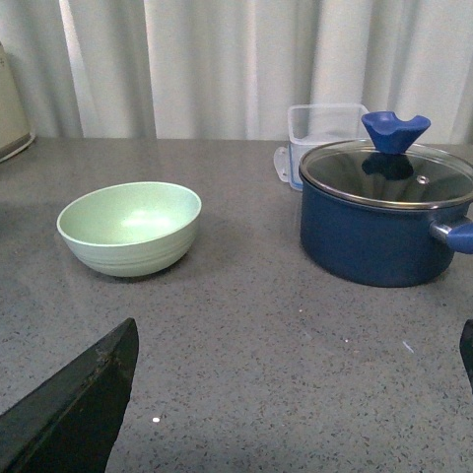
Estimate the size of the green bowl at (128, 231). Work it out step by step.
Actual size: about 12.2 cm
Opposite edges: (57, 229), (197, 229)
Size in the image = 197 - 57 = 140 px
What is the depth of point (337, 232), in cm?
34.6
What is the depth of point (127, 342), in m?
0.092
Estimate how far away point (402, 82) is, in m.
0.708
